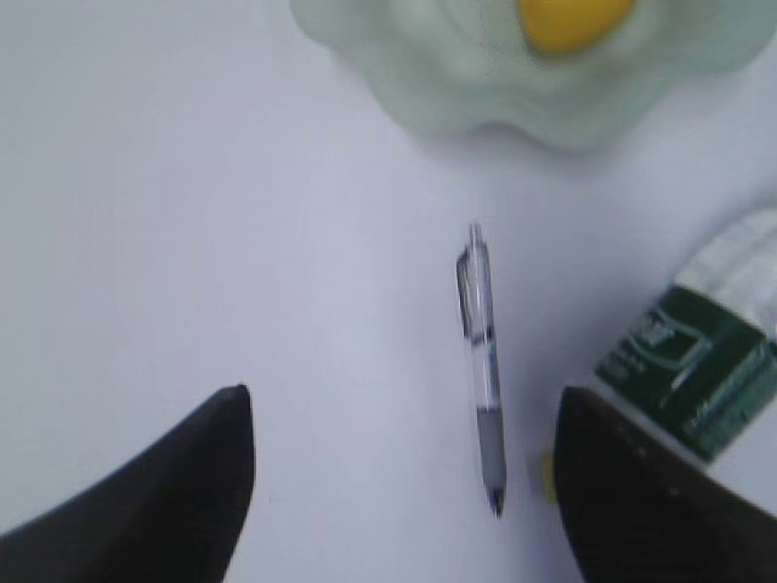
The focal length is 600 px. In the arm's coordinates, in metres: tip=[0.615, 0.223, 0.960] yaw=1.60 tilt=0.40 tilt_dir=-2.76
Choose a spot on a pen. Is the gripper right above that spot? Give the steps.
Pen: at (474, 272)
Going straight down, the gripper lands at: (446, 335)
Error right in the image ≈ 0.013 m
Error up in the image ≈ 0.032 m
Image right, in the arm's axes = (cos(yaw), sin(yaw)) = (cos(1.60), sin(1.60)) = (-0.029, 1.000)
Image up, in the arm's axes = (-sin(yaw), cos(yaw)) = (-1.000, -0.029)
Move = error right · image right + error up · image up = 0.013 · (-0.029, 1.000) + 0.032 · (-1.000, -0.029) = (-0.032, 0.012) m
Goal = tip + move = (0.615, 0.223) + (-0.032, 0.012) = (0.583, 0.235) m
Length of the move = √((-0.032)² + 0.012²) = 0.034 m
Lined up (within 0.02 m)? 0.034 ≥ 0.02, so no
